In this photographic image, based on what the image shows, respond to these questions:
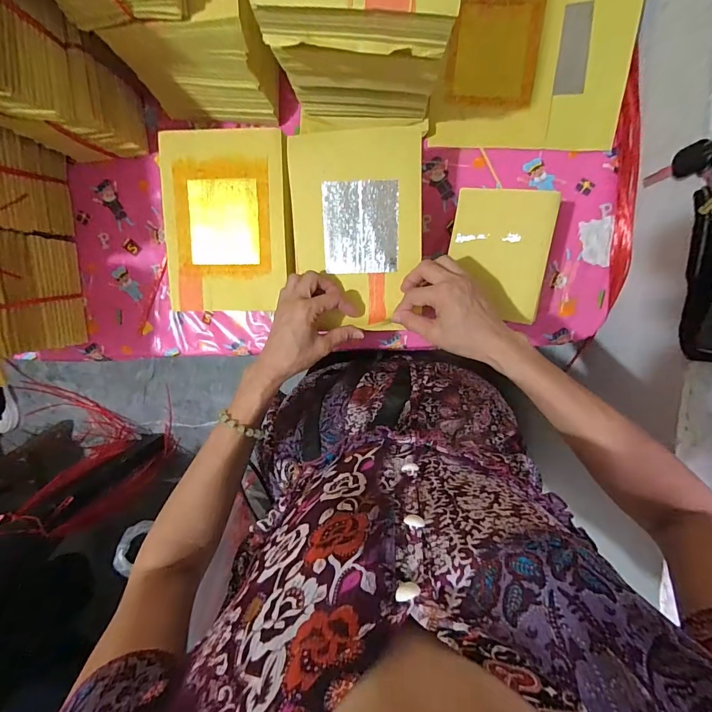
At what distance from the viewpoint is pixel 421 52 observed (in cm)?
33.4

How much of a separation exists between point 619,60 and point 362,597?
0.68 metres

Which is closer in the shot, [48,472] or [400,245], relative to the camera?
[400,245]

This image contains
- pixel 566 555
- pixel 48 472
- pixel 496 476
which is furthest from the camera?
pixel 48 472

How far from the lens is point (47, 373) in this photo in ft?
4.72

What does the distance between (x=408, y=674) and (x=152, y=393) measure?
1.51 meters

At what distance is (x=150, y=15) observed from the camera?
0.38m

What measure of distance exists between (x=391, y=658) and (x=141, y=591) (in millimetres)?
242

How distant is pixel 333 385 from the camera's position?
51.3 centimetres

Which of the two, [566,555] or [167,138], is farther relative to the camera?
[167,138]

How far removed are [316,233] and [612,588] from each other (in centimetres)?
42.3

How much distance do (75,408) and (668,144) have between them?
5.981 feet

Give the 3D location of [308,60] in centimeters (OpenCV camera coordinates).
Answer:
(-4.8, -29.6, 38.2)

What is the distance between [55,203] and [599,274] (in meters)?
0.80

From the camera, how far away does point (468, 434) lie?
15.77 inches

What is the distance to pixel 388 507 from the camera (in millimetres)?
251

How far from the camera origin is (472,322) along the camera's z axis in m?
0.39

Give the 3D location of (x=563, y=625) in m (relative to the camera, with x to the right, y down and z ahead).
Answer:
(0.095, 0.124, 0.175)

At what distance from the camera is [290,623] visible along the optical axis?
0.19 meters

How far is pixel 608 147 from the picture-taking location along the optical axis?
520 mm

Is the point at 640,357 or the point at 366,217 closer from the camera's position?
the point at 366,217

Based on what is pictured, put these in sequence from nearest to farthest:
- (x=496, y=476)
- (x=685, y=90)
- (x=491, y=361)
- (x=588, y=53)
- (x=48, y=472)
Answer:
(x=496, y=476) → (x=491, y=361) → (x=685, y=90) → (x=588, y=53) → (x=48, y=472)

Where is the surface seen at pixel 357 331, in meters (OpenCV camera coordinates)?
(0.002, -0.030, 0.468)
